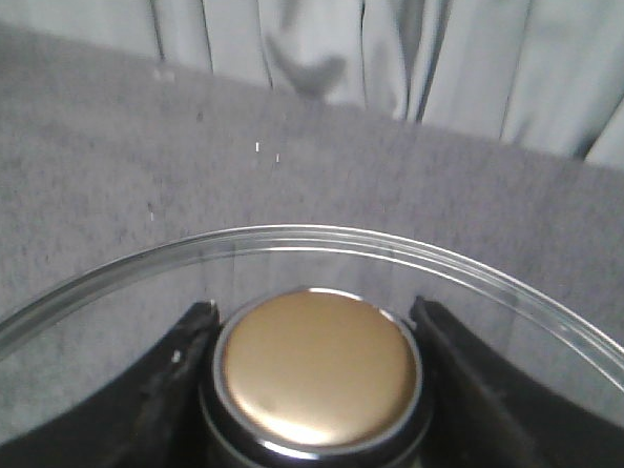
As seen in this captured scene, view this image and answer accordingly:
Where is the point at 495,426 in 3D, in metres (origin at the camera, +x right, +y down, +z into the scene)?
(0.025, 0.026, 0.072)

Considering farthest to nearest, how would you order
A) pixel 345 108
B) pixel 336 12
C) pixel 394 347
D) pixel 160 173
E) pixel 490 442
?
pixel 345 108 > pixel 336 12 > pixel 160 173 > pixel 394 347 > pixel 490 442

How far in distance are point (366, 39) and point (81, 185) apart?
29.9 cm

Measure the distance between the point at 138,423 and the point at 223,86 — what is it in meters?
0.542

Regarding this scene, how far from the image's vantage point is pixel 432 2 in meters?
0.465

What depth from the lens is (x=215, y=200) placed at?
425mm

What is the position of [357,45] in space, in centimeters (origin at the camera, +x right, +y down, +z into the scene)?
(4.6, -19.0, 51.8)

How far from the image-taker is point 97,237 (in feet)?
1.258

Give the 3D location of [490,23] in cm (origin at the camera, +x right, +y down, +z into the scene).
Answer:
(15.7, -18.6, 45.4)

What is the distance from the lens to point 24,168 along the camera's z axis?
0.435 meters

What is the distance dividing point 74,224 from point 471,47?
372mm

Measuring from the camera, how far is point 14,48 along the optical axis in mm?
594

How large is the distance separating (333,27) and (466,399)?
496 mm

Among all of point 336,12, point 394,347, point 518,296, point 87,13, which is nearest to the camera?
point 394,347

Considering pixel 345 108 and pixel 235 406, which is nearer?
pixel 235 406

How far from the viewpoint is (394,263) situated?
0.224m

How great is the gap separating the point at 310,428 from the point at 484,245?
1.170 ft

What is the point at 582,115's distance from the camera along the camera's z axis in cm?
48.6

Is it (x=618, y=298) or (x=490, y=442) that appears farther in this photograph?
(x=618, y=298)

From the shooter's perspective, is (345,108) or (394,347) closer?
(394,347)

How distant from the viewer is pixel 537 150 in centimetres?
52.2

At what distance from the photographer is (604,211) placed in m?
0.457

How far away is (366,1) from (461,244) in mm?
254
